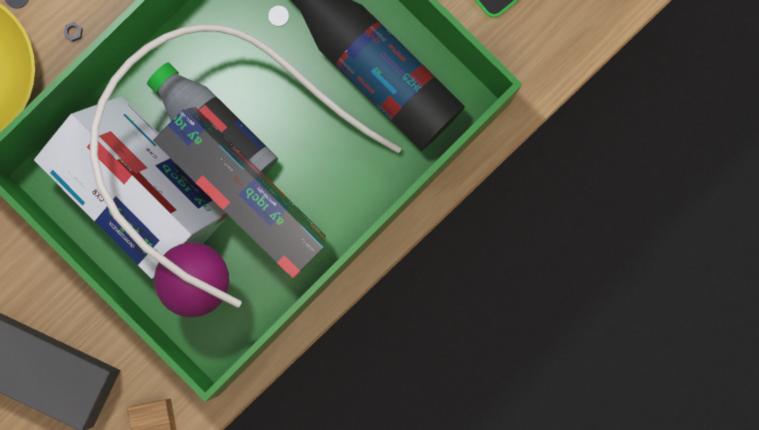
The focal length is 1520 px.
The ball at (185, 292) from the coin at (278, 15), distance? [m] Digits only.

0.32

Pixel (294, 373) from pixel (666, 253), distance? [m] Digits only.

0.54

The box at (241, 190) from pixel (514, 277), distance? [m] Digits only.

0.83

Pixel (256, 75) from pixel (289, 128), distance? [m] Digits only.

0.06

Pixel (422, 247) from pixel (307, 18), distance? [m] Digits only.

0.71

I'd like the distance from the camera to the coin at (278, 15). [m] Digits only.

1.49

